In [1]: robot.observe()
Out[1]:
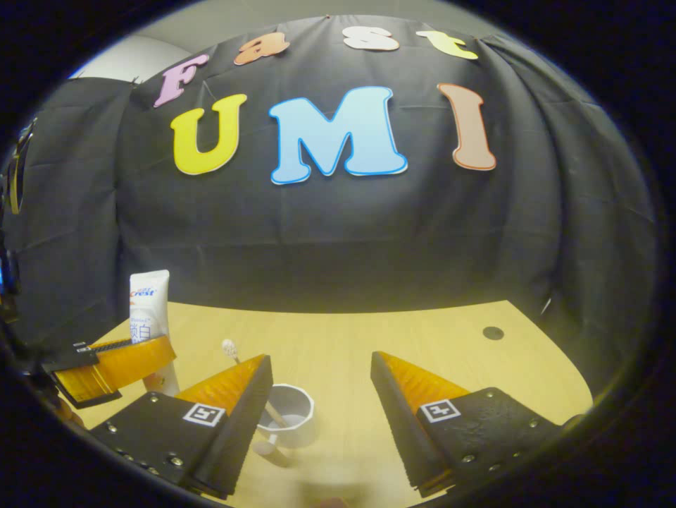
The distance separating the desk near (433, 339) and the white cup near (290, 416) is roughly 0.31 metres.
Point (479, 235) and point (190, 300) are 0.96 metres apart.
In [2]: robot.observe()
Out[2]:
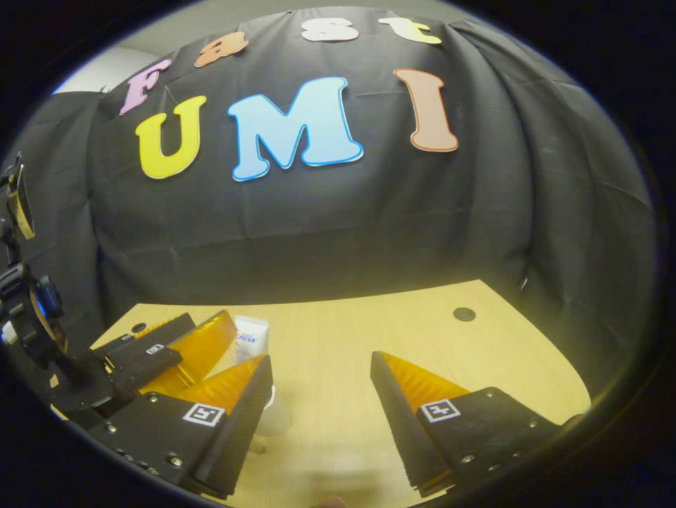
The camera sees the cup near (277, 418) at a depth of 0.19 metres.
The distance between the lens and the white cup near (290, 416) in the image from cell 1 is 0.22 metres.
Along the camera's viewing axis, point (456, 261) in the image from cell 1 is 0.53 metres out.
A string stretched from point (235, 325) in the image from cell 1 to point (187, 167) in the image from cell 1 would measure 0.59 metres.
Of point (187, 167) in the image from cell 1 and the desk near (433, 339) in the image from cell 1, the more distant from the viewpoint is point (187, 167) in the image from cell 1.
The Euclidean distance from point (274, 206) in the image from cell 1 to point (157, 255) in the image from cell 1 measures 0.57 metres.
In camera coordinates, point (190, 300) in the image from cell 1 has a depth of 0.72 metres.
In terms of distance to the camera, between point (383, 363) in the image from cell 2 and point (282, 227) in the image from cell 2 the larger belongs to point (282, 227) in the image from cell 2.
